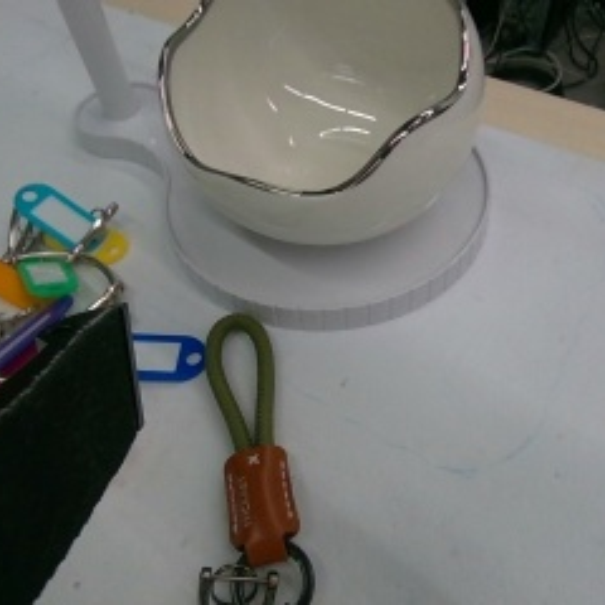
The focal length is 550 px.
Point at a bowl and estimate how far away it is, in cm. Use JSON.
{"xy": [321, 92], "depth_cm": 27.3}
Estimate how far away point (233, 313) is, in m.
0.242
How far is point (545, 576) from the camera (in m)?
0.182
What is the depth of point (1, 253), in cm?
28.2
